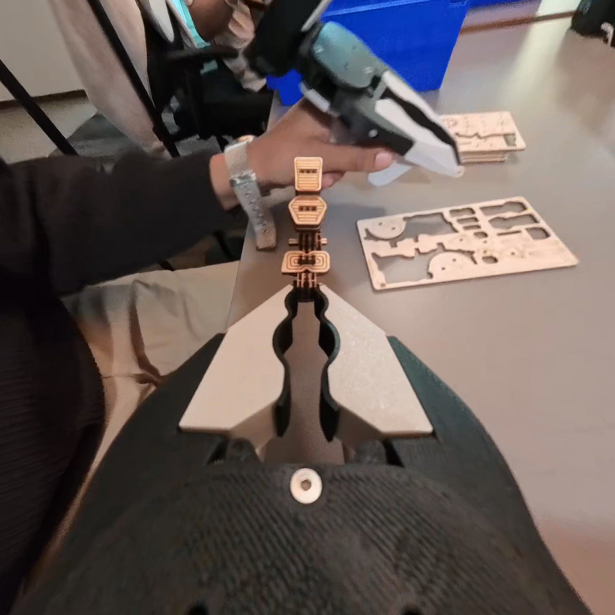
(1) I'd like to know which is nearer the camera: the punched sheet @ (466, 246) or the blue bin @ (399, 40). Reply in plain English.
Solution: It looks like the punched sheet is nearer.
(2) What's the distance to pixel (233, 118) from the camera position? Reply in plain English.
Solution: 102.4 cm from the camera.
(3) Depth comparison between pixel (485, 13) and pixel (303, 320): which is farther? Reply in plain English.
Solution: Farther: pixel (485, 13)
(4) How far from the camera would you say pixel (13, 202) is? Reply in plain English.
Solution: That's 22.6 cm.
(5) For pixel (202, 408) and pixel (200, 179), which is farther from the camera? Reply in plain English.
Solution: The farther one is pixel (200, 179).
